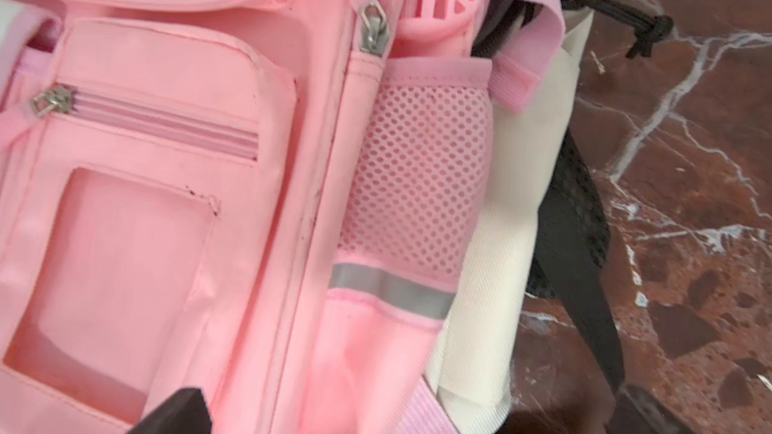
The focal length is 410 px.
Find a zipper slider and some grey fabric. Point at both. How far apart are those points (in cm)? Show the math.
Zipper slider: pixel (7, 126), depth ≈ 16.1 cm
Grey fabric: pixel (395, 290), depth ≈ 14.9 cm
Difference in the image plane ≈ 16.3 cm
Depth difference = 16.1 - 14.9 = 1.2 cm
Distance = √(difference in the image plane² + depth difference²) = √(16.3² + 1.2²) = 16.3 cm
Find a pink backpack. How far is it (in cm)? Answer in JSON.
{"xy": [158, 103], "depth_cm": 15.3}
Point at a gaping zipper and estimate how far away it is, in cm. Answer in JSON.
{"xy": [64, 101], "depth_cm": 16.0}
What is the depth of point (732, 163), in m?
0.20
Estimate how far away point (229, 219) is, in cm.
14.6
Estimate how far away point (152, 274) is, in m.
0.16
